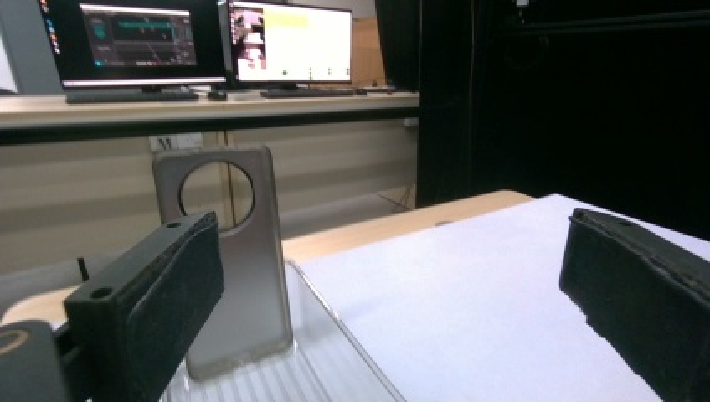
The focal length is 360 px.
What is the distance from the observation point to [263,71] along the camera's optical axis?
173.5 cm

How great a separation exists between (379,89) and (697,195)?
4.948ft

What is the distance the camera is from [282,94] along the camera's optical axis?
1.68 metres

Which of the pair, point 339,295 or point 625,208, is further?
point 625,208

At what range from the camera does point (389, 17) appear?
84.89 inches

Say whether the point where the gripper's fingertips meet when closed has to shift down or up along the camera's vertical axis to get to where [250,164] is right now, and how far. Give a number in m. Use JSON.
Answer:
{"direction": "up", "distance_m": 0.033}

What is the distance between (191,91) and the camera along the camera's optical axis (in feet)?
5.24

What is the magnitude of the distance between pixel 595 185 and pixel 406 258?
116.6 cm

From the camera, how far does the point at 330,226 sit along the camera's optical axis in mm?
2072

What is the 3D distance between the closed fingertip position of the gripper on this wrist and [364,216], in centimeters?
211.0

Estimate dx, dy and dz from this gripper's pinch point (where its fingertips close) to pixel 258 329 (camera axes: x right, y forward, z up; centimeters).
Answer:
(-8.6, 17.2, -9.4)

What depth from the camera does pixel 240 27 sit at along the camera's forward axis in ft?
5.30

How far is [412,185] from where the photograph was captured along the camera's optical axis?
2114 millimetres

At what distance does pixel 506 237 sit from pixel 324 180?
130.8 cm

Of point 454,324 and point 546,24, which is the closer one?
point 454,324

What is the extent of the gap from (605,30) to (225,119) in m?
1.22

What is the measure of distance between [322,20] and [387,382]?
1915 millimetres

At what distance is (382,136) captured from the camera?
6.144ft

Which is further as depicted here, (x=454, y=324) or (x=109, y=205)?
(x=109, y=205)

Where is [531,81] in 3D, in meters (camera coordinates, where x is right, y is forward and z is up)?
(0.703, 1.443, 0.479)

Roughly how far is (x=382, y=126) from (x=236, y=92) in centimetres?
73.2

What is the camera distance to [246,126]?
3.470 feet

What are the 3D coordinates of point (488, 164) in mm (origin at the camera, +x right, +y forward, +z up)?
(602, 1648, 164)

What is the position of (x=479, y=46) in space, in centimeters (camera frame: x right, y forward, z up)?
(48.9, 142.4, 61.1)

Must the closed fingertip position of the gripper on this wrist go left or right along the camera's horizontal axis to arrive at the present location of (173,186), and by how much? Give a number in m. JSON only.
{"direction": "left", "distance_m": 0.128}

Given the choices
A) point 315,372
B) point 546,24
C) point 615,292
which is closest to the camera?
point 615,292

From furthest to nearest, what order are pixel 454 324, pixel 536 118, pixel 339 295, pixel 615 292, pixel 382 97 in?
pixel 382 97
pixel 536 118
pixel 339 295
pixel 454 324
pixel 615 292
